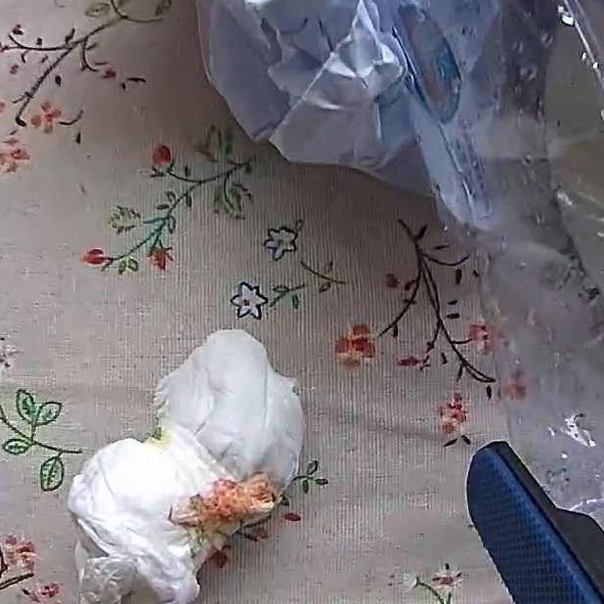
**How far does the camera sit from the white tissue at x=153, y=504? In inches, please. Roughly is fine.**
5 inches

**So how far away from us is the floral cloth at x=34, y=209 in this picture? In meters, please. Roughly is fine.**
0.16 meters

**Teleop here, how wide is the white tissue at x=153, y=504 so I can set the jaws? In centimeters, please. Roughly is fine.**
3 centimeters

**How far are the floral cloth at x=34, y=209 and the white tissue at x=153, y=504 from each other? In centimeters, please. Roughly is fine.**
9 centimeters

